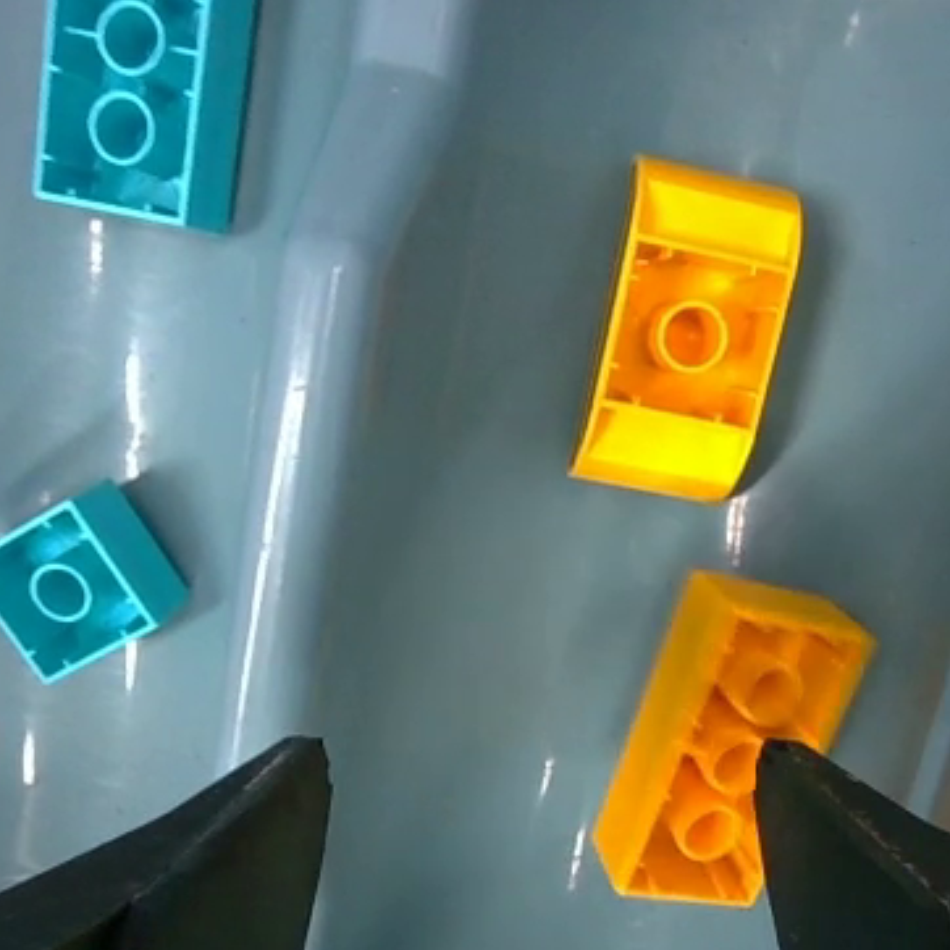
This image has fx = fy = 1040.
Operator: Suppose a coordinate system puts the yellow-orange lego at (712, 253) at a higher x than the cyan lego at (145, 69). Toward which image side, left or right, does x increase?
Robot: right
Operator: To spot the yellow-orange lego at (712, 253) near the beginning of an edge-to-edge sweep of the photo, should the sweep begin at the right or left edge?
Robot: right
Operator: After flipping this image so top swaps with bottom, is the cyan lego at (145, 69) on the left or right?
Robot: left
